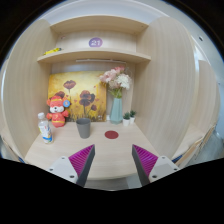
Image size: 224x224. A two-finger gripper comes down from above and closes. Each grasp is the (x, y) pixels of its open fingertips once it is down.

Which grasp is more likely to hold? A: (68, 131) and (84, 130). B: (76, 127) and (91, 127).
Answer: B

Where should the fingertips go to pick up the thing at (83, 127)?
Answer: [[76, 129], [91, 127]]

